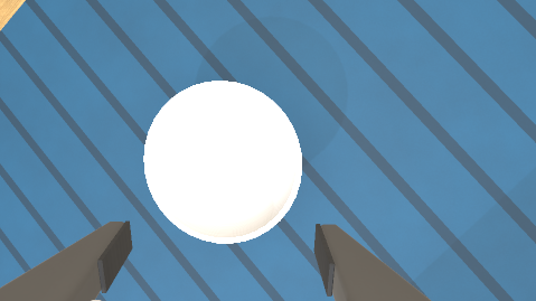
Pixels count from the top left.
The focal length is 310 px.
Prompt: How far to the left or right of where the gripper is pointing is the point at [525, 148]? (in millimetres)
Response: Right by 153 mm

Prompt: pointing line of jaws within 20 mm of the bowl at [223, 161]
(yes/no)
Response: Yes

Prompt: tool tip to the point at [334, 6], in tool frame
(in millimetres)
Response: Right by 56 mm, up by 85 mm, forward by 95 mm

